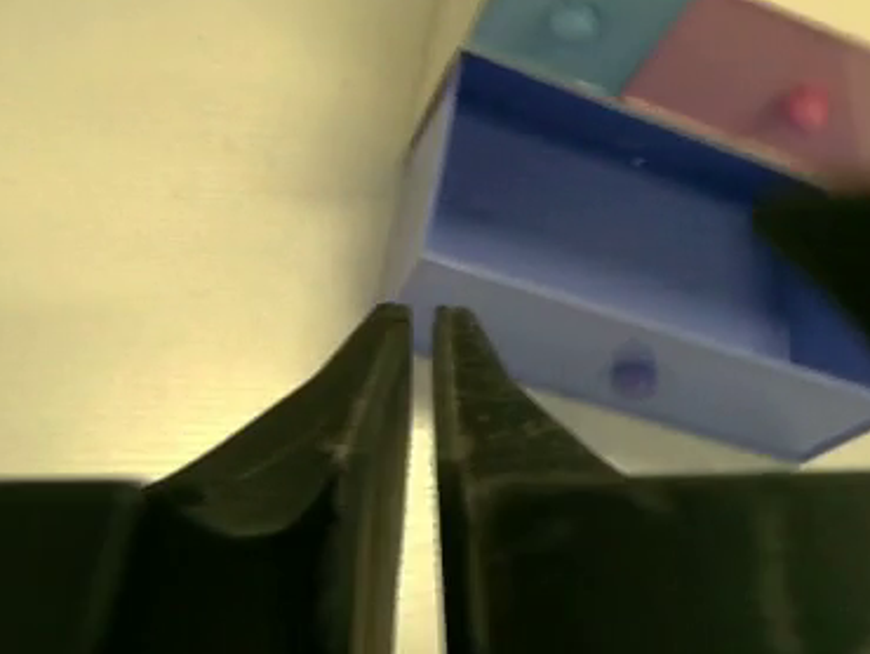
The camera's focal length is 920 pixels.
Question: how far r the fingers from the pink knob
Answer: About 12.2 in straight-line.

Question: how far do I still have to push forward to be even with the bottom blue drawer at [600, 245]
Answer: 8.3 in along the approach axis.

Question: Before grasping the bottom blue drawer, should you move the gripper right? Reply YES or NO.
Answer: YES

